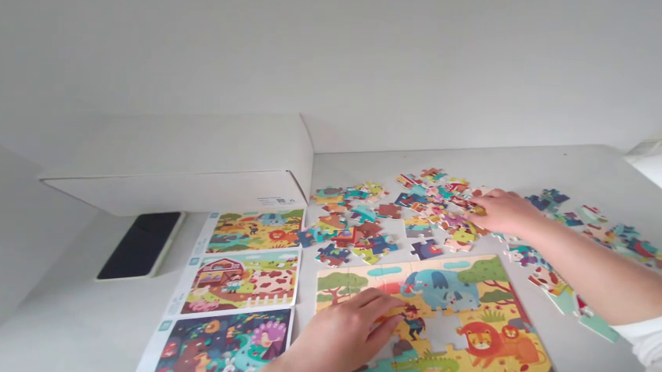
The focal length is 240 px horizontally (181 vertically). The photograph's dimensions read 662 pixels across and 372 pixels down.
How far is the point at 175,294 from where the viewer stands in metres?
0.426

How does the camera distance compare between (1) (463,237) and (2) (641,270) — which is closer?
(2) (641,270)

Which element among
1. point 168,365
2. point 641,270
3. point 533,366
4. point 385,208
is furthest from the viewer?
point 385,208

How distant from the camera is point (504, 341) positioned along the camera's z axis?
24.8 cm

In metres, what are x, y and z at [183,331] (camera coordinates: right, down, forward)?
(-0.205, 0.272, 0.368)

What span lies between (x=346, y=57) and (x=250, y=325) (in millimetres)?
1037

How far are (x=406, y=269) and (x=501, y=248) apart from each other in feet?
0.608

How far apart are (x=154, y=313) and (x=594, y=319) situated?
26.30 inches

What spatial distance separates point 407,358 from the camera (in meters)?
0.264

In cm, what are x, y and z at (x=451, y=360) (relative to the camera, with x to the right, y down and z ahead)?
(14.9, 30.3, 24.6)

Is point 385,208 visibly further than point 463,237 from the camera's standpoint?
Yes

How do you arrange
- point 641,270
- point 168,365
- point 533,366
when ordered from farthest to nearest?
point 168,365, point 533,366, point 641,270

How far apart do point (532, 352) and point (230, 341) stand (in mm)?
420

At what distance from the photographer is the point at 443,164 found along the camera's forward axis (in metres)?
0.590

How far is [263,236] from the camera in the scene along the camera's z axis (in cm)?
48.5

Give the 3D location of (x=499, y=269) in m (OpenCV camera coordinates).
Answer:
(0.280, 0.184, 0.336)

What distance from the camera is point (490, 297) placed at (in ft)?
0.987

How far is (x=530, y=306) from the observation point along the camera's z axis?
0.908ft

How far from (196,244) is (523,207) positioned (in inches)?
22.44

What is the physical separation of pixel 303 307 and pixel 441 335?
21.2 centimetres

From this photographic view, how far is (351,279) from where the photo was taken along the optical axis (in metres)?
0.376

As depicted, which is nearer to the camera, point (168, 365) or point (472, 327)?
point (472, 327)

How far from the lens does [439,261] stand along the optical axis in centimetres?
37.1
